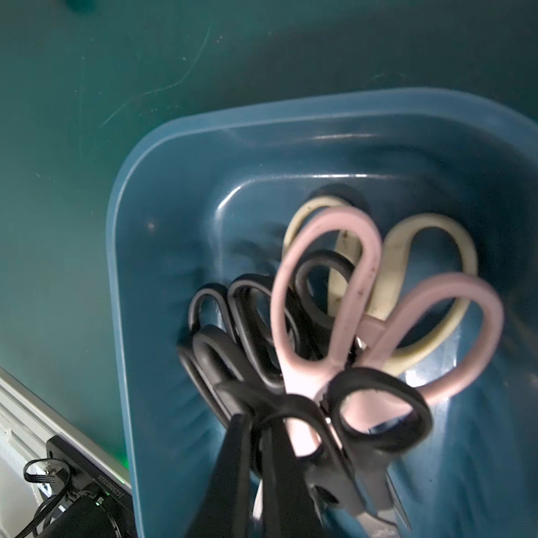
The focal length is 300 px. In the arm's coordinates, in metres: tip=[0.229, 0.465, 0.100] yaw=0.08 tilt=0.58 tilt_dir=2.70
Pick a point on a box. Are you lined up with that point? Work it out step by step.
Box: pixel (133, 242)
Where the gripper would land: (289, 372)
Offset right in the picture ~ -0.070 m
Offset up in the picture ~ 0.051 m
Picture right, in the arm's axes = (cos(yaw), sin(yaw)) = (cos(0.08), sin(0.08)) = (0.997, 0.080)
Picture up, in the arm's axes = (-sin(yaw), cos(yaw)) = (-0.080, 0.997)
Move = offset right * picture right + offset up * picture up = -0.070 * (0.997, 0.080) + 0.051 * (-0.080, 0.997) = (-0.074, 0.045) m
New position = tip + move = (0.229, 0.465) + (-0.074, 0.045) = (0.155, 0.510) m
Length of the move = sqrt((-0.074)**2 + 0.045**2) = 0.087 m
Lined up (within 0.02 m)? 0.087 >= 0.02, so no
